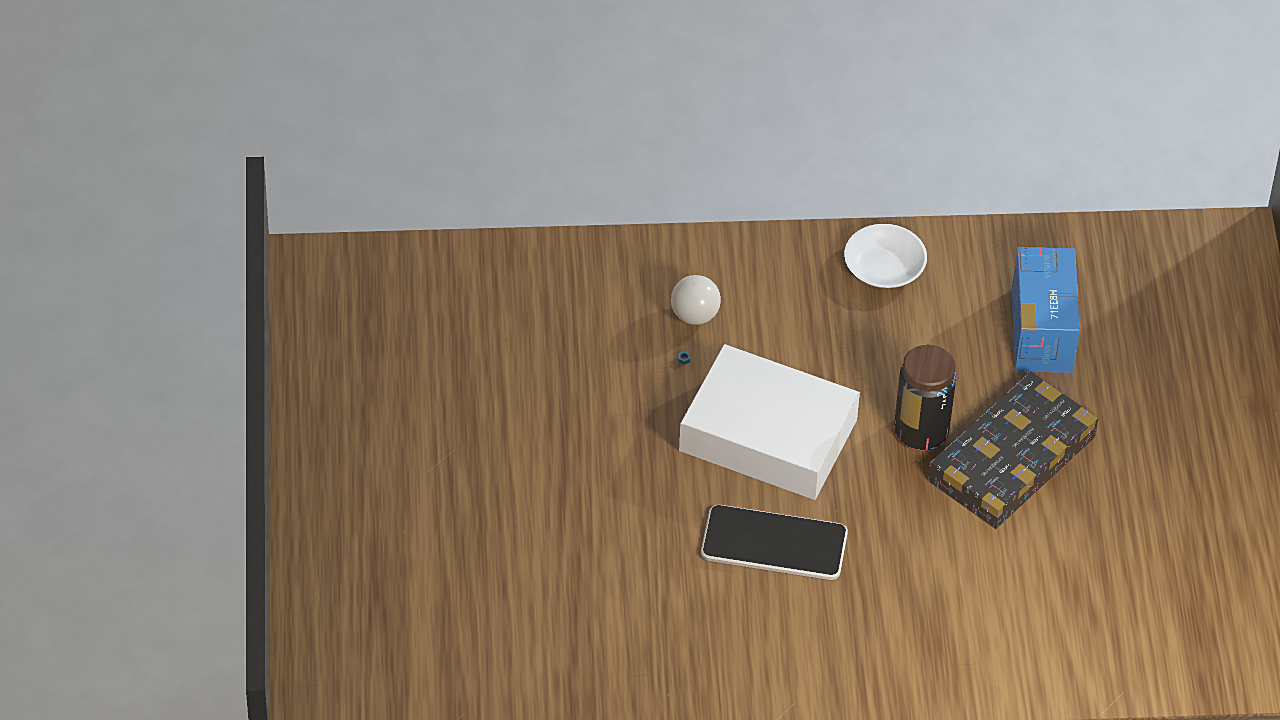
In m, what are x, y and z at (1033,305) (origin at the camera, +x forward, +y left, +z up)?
(4.990, -0.445, 0.062)

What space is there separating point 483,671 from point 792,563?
36.5cm

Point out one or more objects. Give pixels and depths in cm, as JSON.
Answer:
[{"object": "bowl", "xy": [885, 255], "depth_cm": 512.7}, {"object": "box", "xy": [769, 421], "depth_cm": 491.1}]

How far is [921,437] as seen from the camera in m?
4.931

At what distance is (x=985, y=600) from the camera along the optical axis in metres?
4.830

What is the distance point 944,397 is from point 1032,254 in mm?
249

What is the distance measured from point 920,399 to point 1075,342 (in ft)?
0.723

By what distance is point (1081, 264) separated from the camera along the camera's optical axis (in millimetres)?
5131

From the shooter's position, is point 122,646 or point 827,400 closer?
point 827,400

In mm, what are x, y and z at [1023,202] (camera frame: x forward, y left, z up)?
(6329, -549, 226)

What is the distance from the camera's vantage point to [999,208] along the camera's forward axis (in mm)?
6321

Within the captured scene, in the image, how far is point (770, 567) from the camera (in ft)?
15.887

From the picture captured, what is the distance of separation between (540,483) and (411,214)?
1.432 meters

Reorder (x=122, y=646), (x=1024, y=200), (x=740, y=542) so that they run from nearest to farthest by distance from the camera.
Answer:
(x=740, y=542)
(x=122, y=646)
(x=1024, y=200)

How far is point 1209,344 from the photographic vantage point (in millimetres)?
5061

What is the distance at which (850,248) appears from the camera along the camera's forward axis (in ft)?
16.788

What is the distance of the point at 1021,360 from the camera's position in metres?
5.013

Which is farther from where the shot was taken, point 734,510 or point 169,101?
point 169,101
